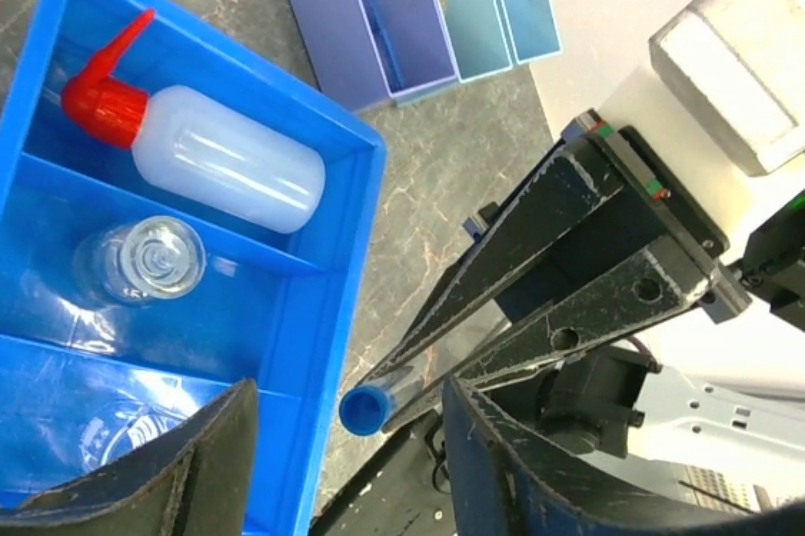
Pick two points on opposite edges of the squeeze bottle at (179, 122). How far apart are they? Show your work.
Actual size ≈ 14.4 cm
Edge pixels: (97, 52), (299, 226)
Apparent size = √((299 − 97)² + (226 − 52)²) = 267 px
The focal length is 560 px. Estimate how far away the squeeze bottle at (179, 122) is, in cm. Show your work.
Depth = focal length × actual size ÷ apparent size = 560 × 14.4 ÷ 267 = 30.2 cm
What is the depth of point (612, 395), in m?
0.431
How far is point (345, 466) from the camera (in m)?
0.445
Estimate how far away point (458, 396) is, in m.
0.124
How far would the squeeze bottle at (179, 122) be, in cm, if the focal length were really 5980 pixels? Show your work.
Depth = focal length × actual size ÷ apparent size = 5980 × 14.4 ÷ 267 = 322.5 cm
